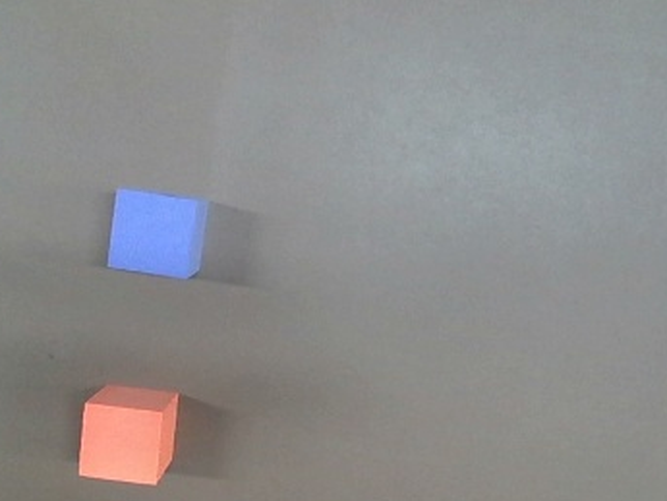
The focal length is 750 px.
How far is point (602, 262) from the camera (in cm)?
62.8
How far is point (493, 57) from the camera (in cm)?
60.2
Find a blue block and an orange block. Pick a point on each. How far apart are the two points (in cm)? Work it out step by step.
Blue block: pixel (159, 227), depth ≈ 55.7 cm
Orange block: pixel (130, 420), depth ≈ 58.4 cm
Offset in the image plane ≈ 15.2 cm
Depth offset = 58.4 − 55.7 = 2.7 cm
Straight-line distance = √(offset in the image plane² + depth offset²) = √(15.2² + 2.7²) = 15.4 cm
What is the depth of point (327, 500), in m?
0.657
